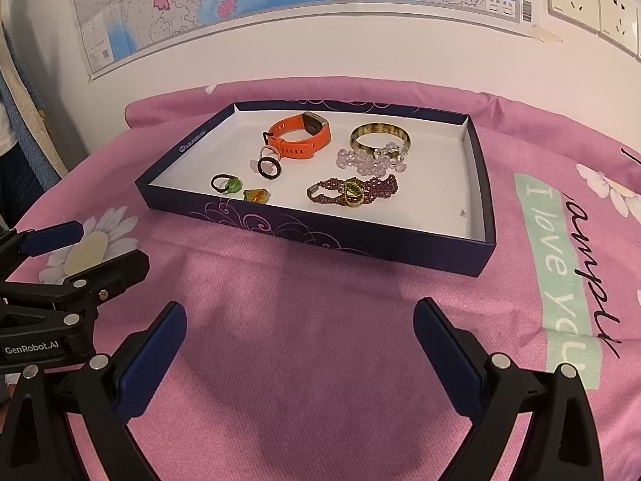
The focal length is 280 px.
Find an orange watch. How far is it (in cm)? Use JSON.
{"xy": [310, 122], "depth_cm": 28.8}
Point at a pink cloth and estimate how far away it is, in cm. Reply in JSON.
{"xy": [300, 388], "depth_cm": 12.2}
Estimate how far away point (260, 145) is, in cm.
30.1
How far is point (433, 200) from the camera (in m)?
0.202
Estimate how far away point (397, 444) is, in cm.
9.3
